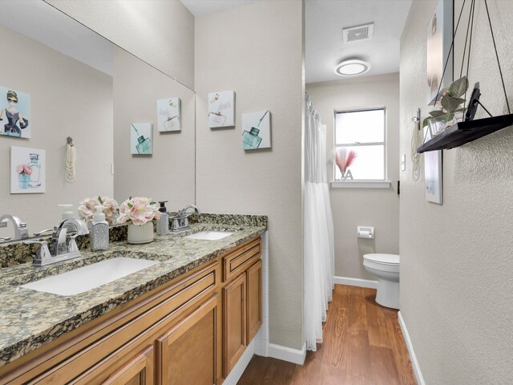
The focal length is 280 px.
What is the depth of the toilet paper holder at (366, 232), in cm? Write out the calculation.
Edges: (357, 232), (374, 232)
True size ≈ 20.7 cm
Apparent size = 374 - 357 = 17 px
Distance from the camera = focal length · true size / apparent size = 280 · 20.7 / 17 = 340.9 cm
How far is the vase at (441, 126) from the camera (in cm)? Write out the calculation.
Edges: (427, 130), (463, 112)
True size ≈ 14.2 cm
Apparent size = √((463 - 427)² + (130 - 112)²) = 40 px
Distance from the camera = focal length · true size / apparent size = 280 · 14.2 / 40 = 99.4 cm
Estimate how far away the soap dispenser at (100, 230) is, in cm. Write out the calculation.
Edges: (99, 205), (99, 250)
True size ≈ 21.7 cm
Apparent size = 250 - 205 = 45 px
Distance from the camera = focal length · true size / apparent size = 280 · 21.7 / 45 = 135.0 cm
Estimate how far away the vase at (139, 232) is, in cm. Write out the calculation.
Edges: (127, 232), (154, 232)
True size ≈ 14.3 cm
Apparent size = 154 - 127 = 27 px
Distance from the camera = focal length · true size / apparent size = 280 · 14.3 / 27 = 148.3 cm
